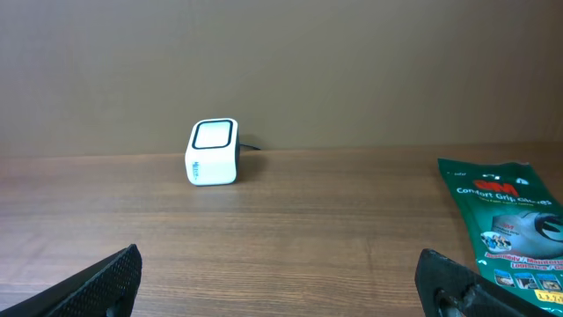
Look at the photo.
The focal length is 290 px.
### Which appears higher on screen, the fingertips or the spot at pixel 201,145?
The spot at pixel 201,145.

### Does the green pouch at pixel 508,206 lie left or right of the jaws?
Right.

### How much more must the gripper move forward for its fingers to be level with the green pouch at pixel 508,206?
25.9 centimetres.

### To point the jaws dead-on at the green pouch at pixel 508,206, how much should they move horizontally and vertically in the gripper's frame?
31.7 centimetres right and 15.3 centimetres down.

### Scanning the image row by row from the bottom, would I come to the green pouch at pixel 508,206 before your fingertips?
No.

